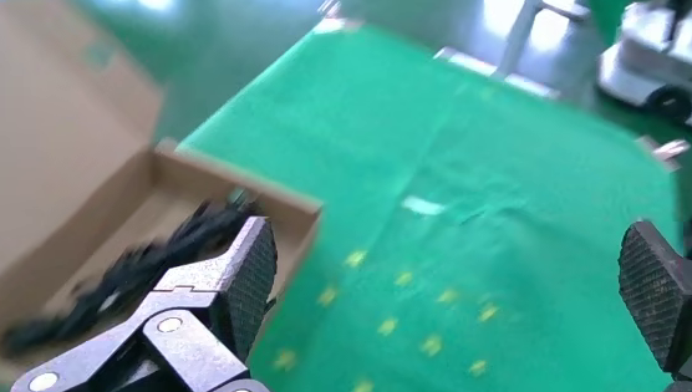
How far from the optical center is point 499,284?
0.55m

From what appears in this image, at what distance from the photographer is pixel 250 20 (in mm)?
2178

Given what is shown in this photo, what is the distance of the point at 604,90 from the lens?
2.30m

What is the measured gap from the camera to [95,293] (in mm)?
436

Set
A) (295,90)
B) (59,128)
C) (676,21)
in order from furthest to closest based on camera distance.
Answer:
(676,21), (295,90), (59,128)

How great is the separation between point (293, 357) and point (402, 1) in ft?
7.45

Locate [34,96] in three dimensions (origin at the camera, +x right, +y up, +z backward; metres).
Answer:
(-0.247, 0.080, -0.469)

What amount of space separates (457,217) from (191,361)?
0.54m

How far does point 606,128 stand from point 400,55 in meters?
0.34

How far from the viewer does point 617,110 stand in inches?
86.74

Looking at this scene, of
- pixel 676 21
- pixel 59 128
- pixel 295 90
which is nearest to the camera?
pixel 59 128

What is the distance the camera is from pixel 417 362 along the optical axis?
0.48 m

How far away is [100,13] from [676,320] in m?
2.28

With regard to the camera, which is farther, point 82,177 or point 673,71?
point 673,71

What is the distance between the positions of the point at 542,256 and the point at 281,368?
1.017 ft

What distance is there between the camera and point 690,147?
2.08 m

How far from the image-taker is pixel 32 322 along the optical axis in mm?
430

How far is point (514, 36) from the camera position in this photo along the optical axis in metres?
2.06

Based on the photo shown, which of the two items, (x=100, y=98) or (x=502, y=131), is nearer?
(x=100, y=98)

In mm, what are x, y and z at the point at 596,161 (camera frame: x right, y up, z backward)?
(352, 49, -722)

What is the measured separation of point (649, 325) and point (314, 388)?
360mm

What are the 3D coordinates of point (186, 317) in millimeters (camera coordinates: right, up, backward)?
(-31, -24, -110)

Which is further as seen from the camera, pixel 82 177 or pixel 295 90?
pixel 295 90
